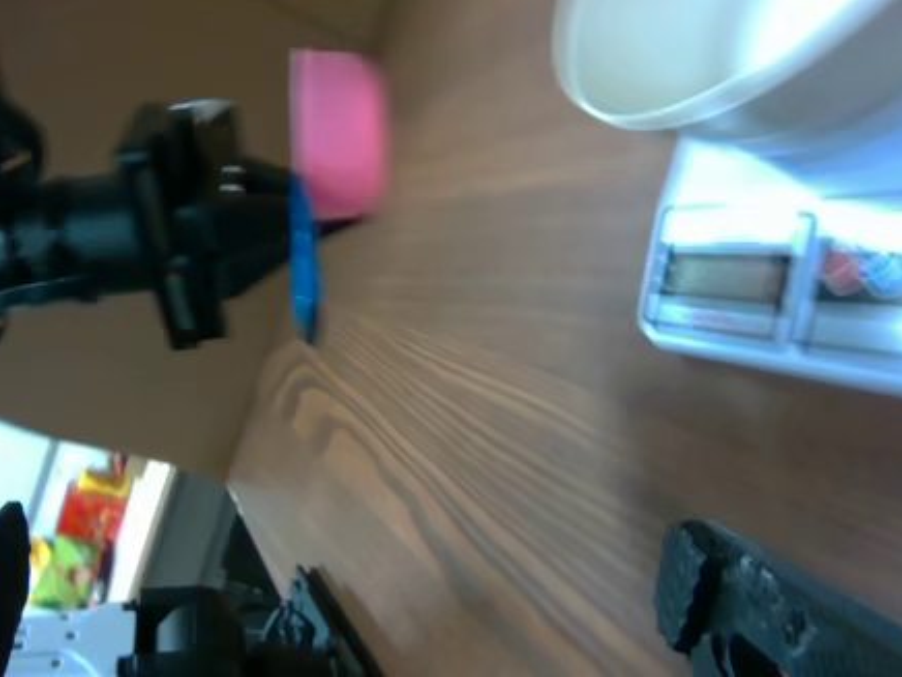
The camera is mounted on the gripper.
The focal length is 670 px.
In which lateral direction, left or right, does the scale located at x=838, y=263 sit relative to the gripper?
right
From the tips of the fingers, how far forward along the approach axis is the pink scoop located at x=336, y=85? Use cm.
20.8cm
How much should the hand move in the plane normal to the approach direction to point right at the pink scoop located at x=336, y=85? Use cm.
left by 0.9cm, up by 3.9cm
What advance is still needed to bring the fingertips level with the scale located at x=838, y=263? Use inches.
5.9in
